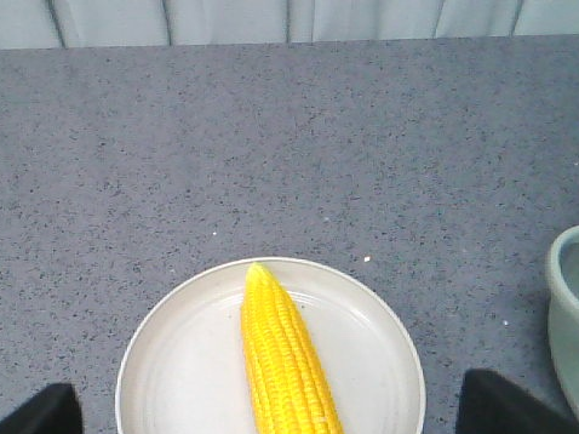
Euclidean distance to the white plate at 183,411 from fingertips: 28.7 centimetres
